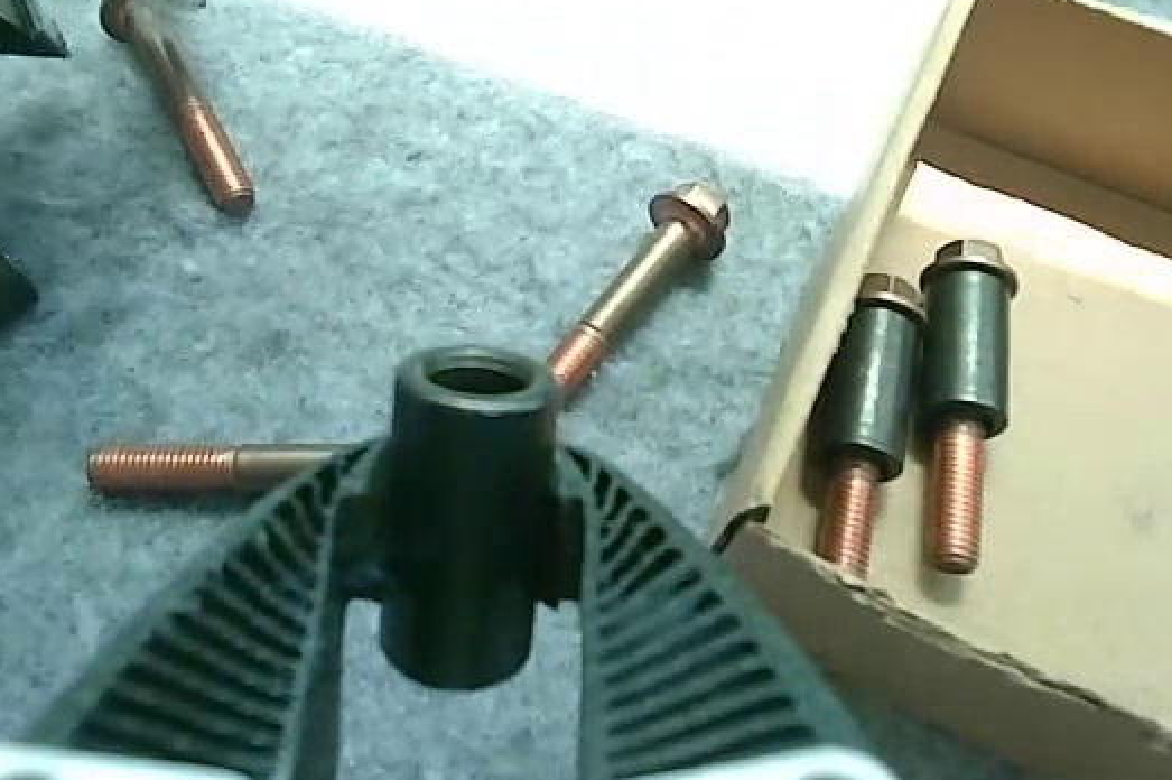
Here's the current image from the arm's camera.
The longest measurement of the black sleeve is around 0.04 m.
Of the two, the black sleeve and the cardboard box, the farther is the cardboard box.
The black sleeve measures 0.02 m across.
